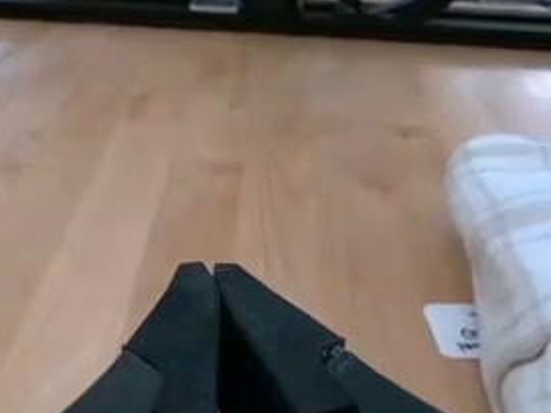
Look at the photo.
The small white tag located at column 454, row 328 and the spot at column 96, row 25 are 20.4 inches apart.
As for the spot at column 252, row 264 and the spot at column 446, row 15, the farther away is the spot at column 446, row 15.
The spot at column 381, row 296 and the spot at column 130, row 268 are 5.0 inches apart.
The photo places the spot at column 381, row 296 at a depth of 13.4 inches.
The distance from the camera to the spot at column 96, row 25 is 27.0 inches.
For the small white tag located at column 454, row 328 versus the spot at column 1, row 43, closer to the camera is the small white tag located at column 454, row 328.
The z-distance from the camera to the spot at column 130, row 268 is 13.2 inches.
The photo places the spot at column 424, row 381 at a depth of 11.7 inches.
